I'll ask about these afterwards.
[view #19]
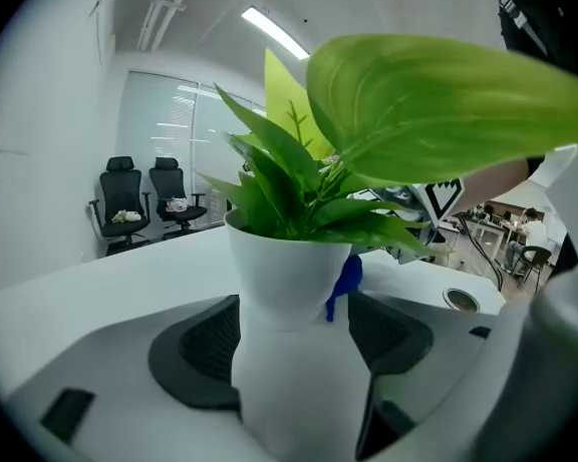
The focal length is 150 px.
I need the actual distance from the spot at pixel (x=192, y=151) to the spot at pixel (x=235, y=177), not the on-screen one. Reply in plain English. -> The spot at pixel (x=235, y=177) lies at a distance from the spot at pixel (x=192, y=151) of about 0.89 m.
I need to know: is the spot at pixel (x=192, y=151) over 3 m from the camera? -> no
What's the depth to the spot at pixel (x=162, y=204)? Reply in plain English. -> The camera depth at the spot at pixel (x=162, y=204) is 1.59 m.
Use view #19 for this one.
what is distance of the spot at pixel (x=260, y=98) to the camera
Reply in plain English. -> The camera is separated from the spot at pixel (x=260, y=98) by 2.41 m.
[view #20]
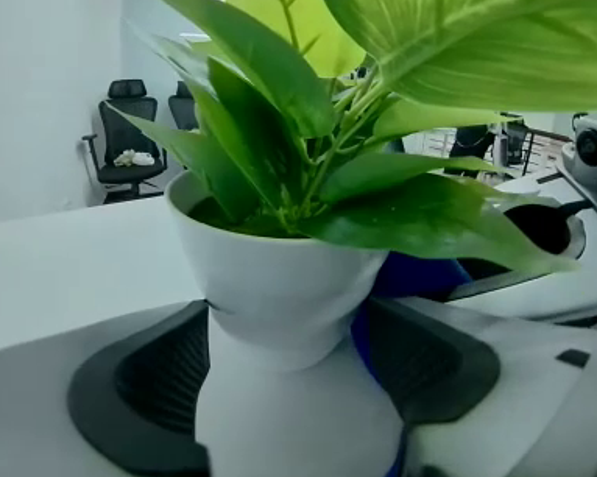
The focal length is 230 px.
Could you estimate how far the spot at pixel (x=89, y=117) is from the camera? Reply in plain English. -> The camera sees the spot at pixel (x=89, y=117) at a depth of 1.36 m.
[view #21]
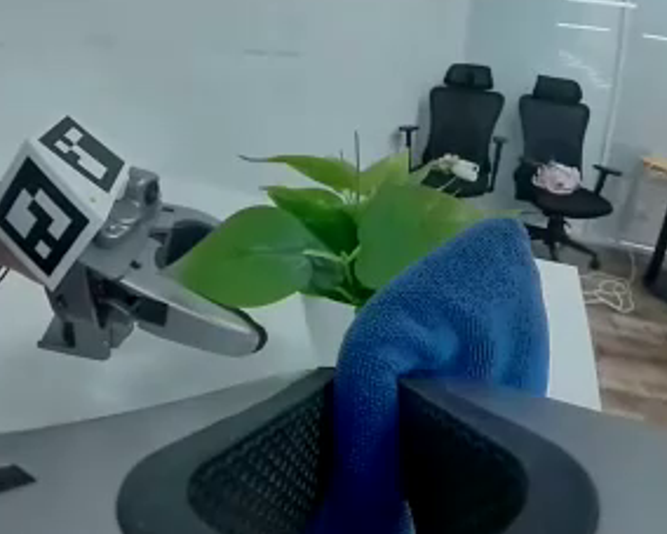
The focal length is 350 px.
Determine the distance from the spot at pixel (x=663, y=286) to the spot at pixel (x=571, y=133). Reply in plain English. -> The estimated distance from the spot at pixel (x=571, y=133) to the spot at pixel (x=663, y=286) is 1.14 m.
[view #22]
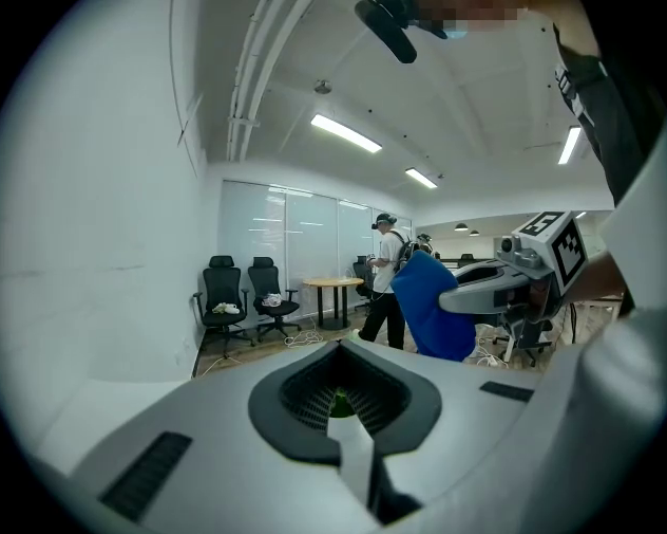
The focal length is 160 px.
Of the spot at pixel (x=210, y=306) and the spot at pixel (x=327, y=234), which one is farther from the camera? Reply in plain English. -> Comparing the spot at pixel (x=210, y=306) and the spot at pixel (x=327, y=234), the more distant object is the spot at pixel (x=327, y=234).
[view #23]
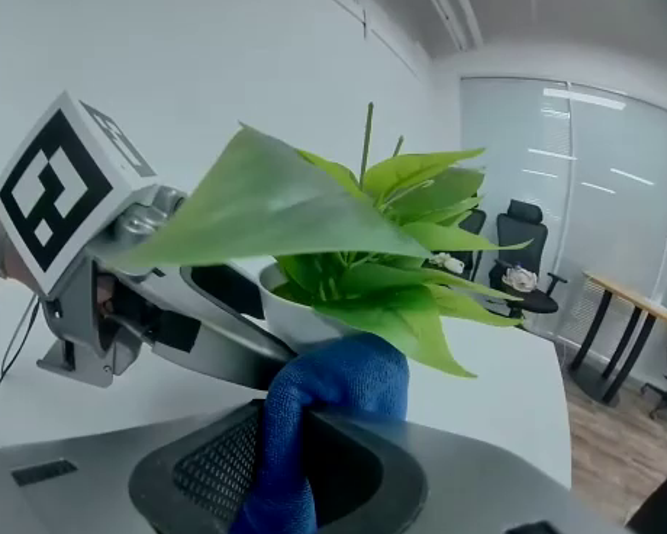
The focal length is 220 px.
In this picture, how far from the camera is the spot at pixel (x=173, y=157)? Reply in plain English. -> The distance from the camera to the spot at pixel (x=173, y=157) comes out to 0.55 m.
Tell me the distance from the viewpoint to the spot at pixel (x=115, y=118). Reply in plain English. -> The spot at pixel (x=115, y=118) appears at a camera distance of 0.38 m.
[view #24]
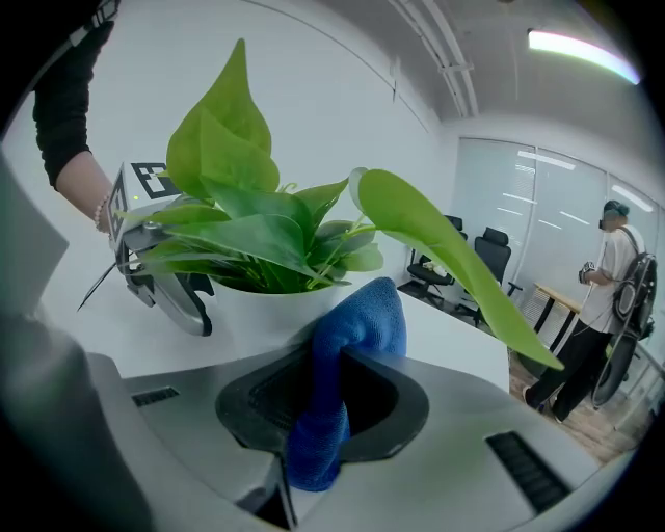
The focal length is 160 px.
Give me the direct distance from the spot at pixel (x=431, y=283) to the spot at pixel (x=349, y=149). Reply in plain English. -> Straight-line distance, the spot at pixel (x=431, y=283) to the spot at pixel (x=349, y=149): 1.50 m.
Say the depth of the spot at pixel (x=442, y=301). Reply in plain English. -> Relative to the camera, the spot at pixel (x=442, y=301) sits at a depth of 1.88 m.
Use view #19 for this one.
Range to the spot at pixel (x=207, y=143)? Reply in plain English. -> The estimated depth of the spot at pixel (x=207, y=143) from the camera is 2.04 m.
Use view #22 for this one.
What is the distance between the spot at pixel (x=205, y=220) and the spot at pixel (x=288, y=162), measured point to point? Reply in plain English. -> The actual distance between the spot at pixel (x=205, y=220) and the spot at pixel (x=288, y=162) is close to 1.73 m.
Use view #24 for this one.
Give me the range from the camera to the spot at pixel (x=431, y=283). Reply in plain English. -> The spot at pixel (x=431, y=283) lies at roughly 1.54 m from the camera.
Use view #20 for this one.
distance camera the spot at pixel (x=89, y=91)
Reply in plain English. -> Along the camera's viewing axis, the spot at pixel (x=89, y=91) is 1.29 m out.
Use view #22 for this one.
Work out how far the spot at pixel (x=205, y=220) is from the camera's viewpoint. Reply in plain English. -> Looking through the camera, the spot at pixel (x=205, y=220) is about 1.88 m away.
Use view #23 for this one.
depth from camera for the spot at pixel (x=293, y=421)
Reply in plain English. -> In camera coordinates, the spot at pixel (x=293, y=421) has a depth of 0.08 m.
